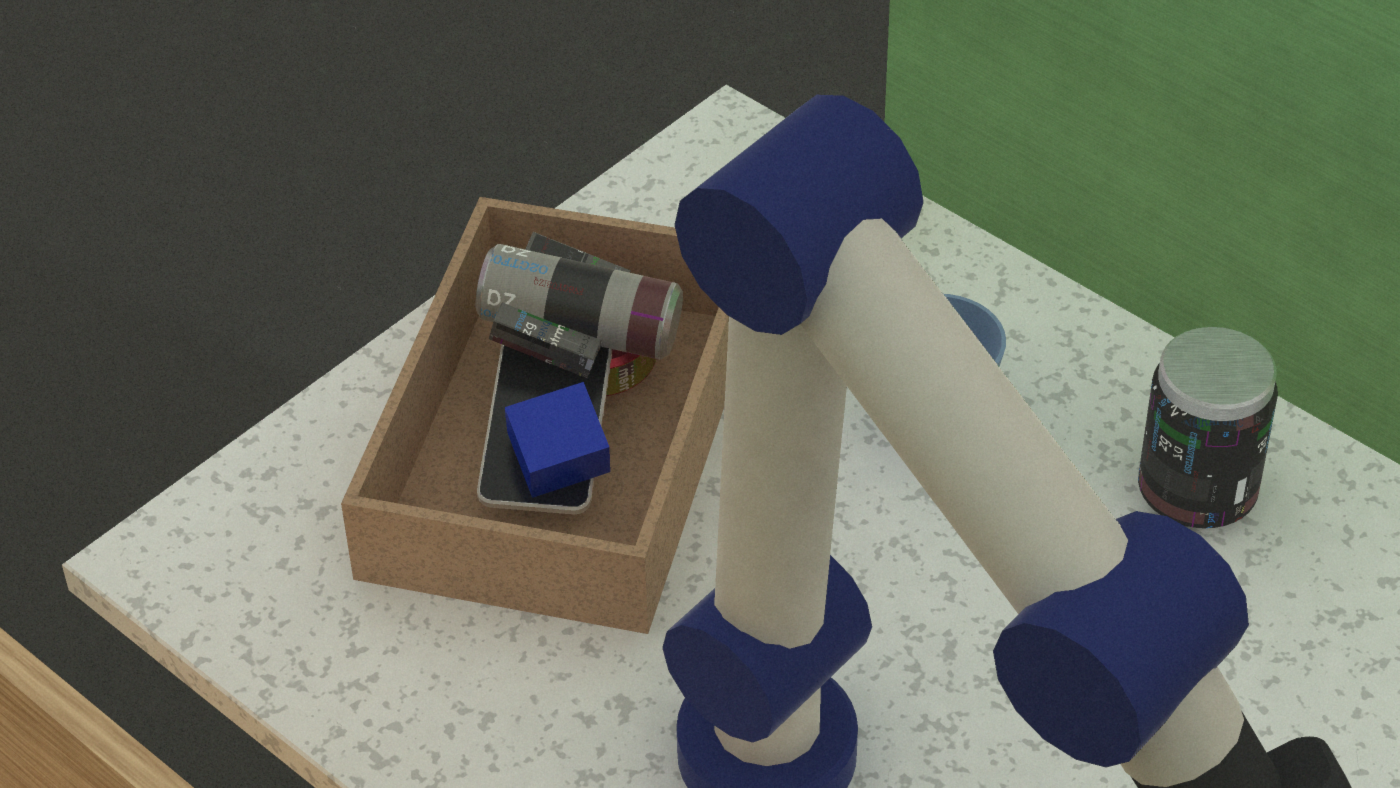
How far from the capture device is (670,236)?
193.8 centimetres

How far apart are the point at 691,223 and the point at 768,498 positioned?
0.638ft

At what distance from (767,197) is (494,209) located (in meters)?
0.666

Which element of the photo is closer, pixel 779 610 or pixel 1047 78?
pixel 779 610

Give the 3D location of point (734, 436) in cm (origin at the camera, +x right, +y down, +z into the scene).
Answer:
(1.8, 2.3, 147.0)

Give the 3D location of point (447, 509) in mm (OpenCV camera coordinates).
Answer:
(-169, 77, 1857)

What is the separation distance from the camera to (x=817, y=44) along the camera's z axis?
3.670 m

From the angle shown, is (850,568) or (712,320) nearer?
(850,568)

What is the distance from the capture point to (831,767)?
166.5 centimetres

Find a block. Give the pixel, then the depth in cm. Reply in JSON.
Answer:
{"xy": [558, 439], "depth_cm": 180.9}

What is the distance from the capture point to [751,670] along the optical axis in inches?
61.84

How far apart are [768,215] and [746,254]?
33 millimetres

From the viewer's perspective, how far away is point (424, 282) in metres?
3.362

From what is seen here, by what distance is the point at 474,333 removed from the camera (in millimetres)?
1974

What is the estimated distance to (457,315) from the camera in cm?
193.1

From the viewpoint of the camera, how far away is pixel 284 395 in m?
3.232

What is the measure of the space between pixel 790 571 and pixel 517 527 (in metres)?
0.272

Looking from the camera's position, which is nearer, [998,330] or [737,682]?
[737,682]
